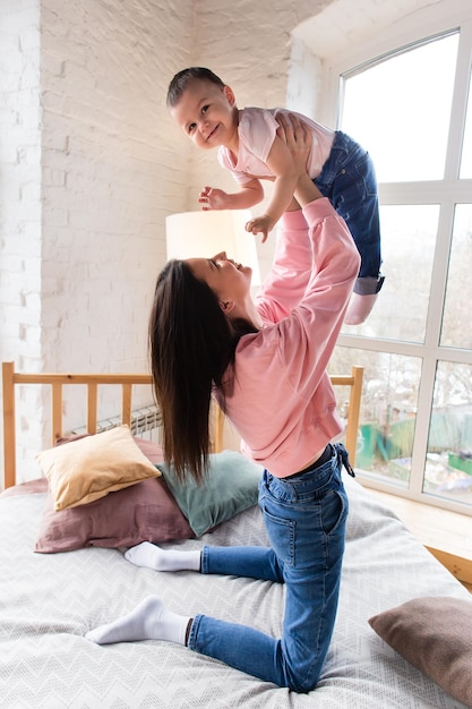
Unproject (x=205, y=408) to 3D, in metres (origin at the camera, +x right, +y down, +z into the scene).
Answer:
(-0.06, 0.10, 0.92)

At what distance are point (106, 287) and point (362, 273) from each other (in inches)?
59.4

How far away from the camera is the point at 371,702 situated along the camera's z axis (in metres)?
0.99

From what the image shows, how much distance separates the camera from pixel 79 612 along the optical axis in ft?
3.95

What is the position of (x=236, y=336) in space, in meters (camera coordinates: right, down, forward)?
(0.00, -0.03, 0.91)

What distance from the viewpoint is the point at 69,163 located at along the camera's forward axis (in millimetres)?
2014

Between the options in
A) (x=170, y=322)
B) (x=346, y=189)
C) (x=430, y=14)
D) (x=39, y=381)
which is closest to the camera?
(x=170, y=322)

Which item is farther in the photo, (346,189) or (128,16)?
(128,16)

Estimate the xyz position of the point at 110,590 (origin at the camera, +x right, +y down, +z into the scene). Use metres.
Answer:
(-0.33, 0.62, 1.29)

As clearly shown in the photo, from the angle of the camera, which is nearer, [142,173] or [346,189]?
[346,189]

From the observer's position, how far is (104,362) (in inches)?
91.2

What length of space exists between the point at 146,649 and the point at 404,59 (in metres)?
2.54

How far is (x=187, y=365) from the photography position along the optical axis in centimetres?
87

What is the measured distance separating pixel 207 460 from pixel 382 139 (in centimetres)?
199

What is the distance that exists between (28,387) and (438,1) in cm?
241

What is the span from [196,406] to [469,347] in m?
1.68

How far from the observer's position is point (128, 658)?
106 centimetres

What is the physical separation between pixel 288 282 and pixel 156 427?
171 cm

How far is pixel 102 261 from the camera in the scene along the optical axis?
2.24 metres

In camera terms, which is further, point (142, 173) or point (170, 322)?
point (142, 173)

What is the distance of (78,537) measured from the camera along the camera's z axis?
4.75 ft

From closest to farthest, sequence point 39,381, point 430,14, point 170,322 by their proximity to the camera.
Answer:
1. point 170,322
2. point 39,381
3. point 430,14

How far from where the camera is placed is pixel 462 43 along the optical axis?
2.06 m
